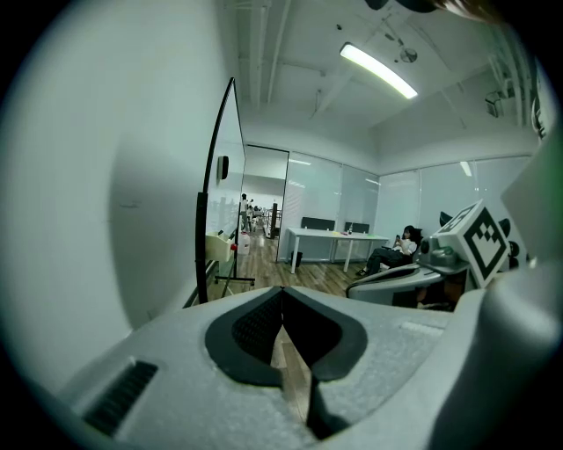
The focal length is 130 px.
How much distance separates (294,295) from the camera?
8.8 cm

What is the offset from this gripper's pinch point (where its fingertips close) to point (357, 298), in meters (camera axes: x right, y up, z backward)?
(0.079, -0.034, -0.018)

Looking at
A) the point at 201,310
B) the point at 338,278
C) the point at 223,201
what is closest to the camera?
the point at 201,310

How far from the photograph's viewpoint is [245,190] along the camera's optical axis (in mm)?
3244

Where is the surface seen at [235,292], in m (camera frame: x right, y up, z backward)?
(-0.650, -0.968, -1.667)

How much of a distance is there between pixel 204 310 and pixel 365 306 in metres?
0.09

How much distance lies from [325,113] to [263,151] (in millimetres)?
1938

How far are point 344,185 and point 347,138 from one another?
129.5 cm

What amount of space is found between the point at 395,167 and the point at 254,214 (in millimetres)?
3968

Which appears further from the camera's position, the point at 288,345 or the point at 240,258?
the point at 240,258

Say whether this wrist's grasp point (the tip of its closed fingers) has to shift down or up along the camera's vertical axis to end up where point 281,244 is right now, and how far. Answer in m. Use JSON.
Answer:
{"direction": "down", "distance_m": 0.424}

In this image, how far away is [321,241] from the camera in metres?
2.96

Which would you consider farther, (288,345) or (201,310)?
(288,345)

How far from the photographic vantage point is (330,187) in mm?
2935

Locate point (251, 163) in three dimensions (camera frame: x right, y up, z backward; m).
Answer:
(-0.711, 1.380, -2.860)

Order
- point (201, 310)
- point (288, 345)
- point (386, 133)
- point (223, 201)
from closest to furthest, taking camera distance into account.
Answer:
point (201, 310)
point (223, 201)
point (288, 345)
point (386, 133)

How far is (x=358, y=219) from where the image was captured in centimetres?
315.9

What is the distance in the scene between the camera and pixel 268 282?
6.657 ft

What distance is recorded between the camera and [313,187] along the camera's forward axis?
286.4 centimetres

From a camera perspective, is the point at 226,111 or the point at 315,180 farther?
the point at 315,180

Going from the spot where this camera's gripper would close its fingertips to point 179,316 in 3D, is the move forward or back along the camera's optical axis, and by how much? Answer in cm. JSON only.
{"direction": "back", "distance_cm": 5.7}

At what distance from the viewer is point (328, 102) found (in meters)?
2.15

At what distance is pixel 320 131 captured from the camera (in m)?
2.77

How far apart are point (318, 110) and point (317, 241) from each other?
3071 mm

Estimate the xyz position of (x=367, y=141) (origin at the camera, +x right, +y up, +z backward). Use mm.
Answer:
(2391, 2279, -3013)

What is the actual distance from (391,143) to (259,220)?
431.5 cm

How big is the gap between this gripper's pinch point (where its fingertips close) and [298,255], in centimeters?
260.4
